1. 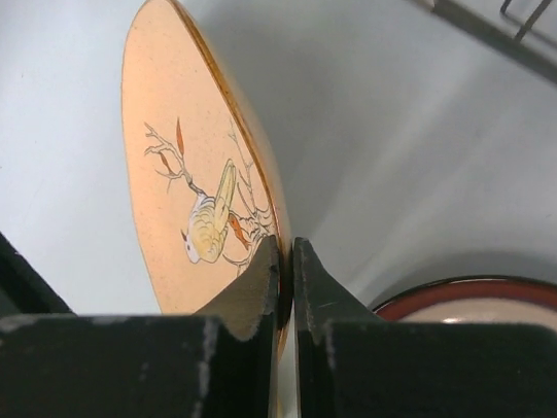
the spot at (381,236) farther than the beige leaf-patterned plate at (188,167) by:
51 mm
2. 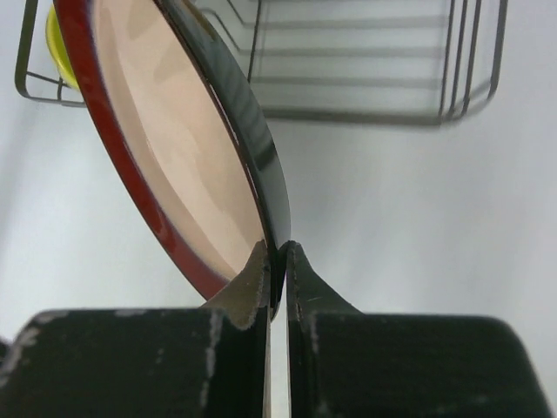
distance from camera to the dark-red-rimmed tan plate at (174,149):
203 mm
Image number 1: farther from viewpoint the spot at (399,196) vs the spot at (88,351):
the spot at (399,196)
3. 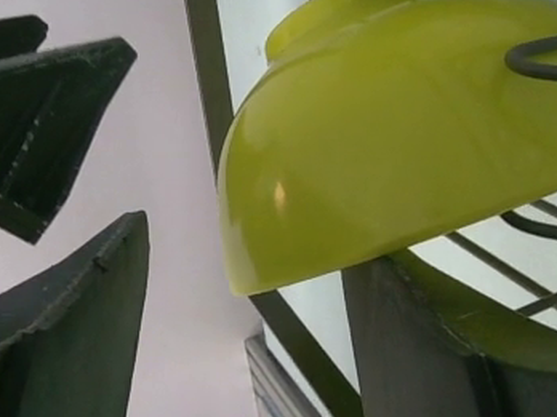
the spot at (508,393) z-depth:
60 mm
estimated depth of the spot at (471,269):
298 mm
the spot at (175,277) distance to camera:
677 mm
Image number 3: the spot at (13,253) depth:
596 mm
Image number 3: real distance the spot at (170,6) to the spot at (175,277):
283 mm
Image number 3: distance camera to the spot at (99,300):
107 mm
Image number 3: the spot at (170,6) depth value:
575 mm
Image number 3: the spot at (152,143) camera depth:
614 mm
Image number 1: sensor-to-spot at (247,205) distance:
158 mm
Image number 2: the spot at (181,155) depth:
200 mm
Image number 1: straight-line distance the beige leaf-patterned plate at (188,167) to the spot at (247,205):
46 mm
